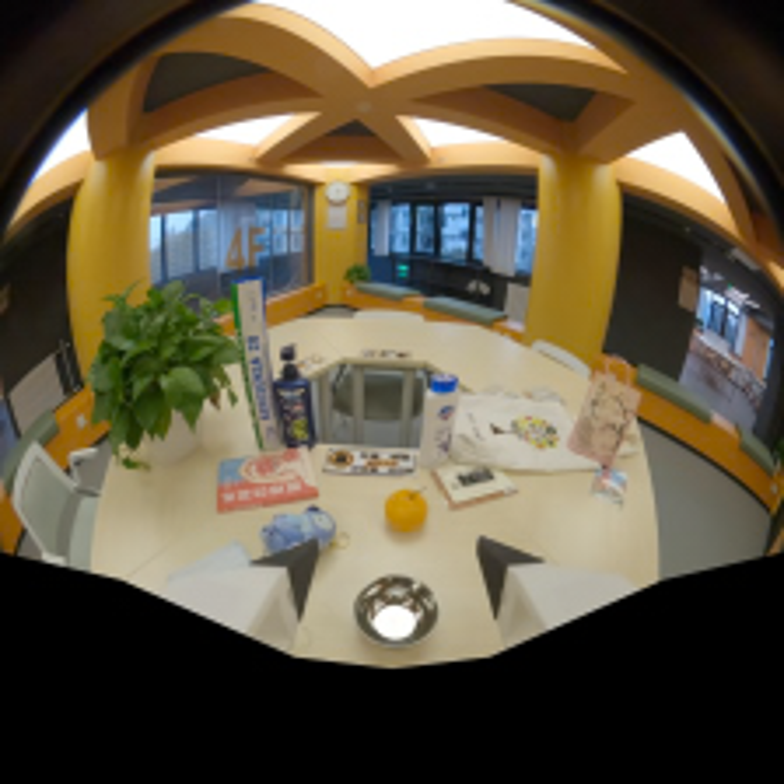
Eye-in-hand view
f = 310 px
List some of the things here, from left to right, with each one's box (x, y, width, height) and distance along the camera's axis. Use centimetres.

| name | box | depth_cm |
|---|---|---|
| red and blue book | [217, 448, 101, 63] | 57.6 |
| tall blue white box | [231, 280, 53, 172] | 51.6 |
| blue plush toy | [259, 508, 77, 45] | 39.2 |
| dark blue pump bottle | [273, 346, 42, 102] | 59.9 |
| green potted plant | [343, 262, 28, 22] | 460.5 |
| metal bowl | [354, 574, 84, 74] | 35.0 |
| orange fruit | [385, 490, 42, 42] | 47.5 |
| white bottle | [420, 374, 38, 95] | 56.9 |
| small white notebook | [430, 462, 88, 46] | 59.3 |
| white tote bag | [452, 396, 143, 76] | 76.1 |
| gray chair | [532, 340, 60, 38] | 145.4 |
| pink paper bag | [567, 357, 73, 112] | 63.1 |

